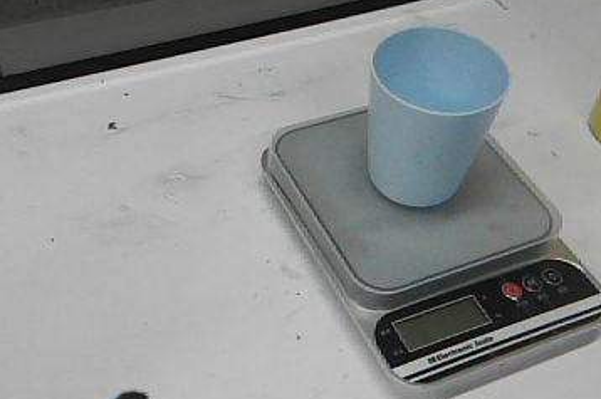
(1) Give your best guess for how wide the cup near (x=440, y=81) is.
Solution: Roughly 6.5 centimeters
